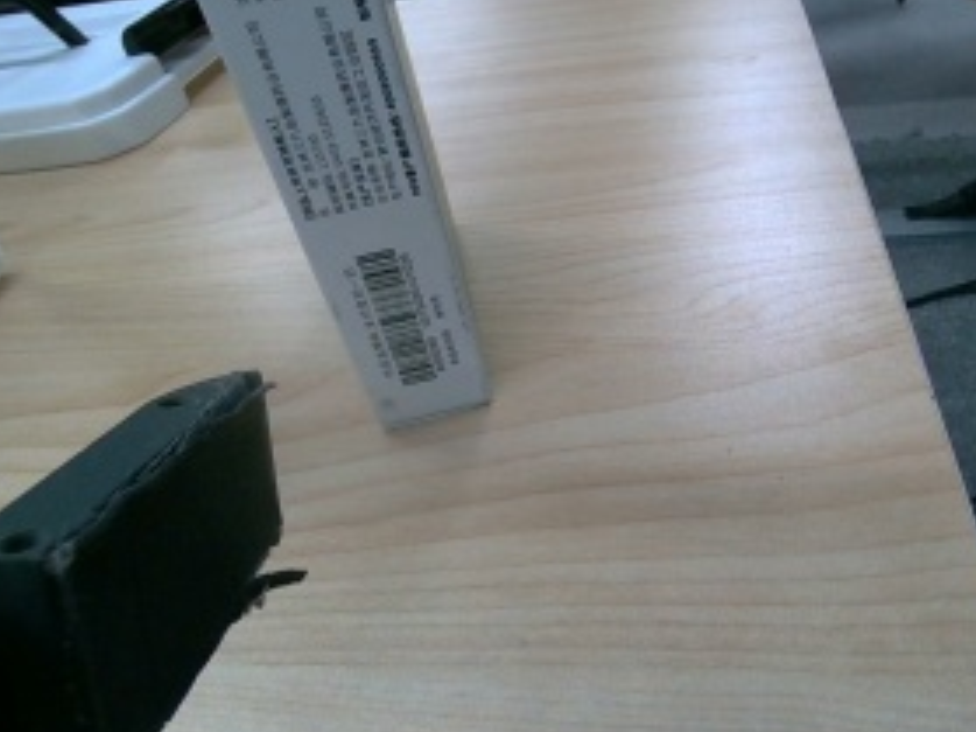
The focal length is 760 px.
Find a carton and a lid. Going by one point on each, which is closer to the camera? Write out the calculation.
Carton: at (341, 166), depth: about 14.1 cm
Lid: at (47, 85), depth: about 35.7 cm
Comparison: 14.1 < 35.7
Closer: carton
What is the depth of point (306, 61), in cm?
12.8
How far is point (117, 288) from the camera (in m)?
0.26
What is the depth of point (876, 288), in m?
0.20
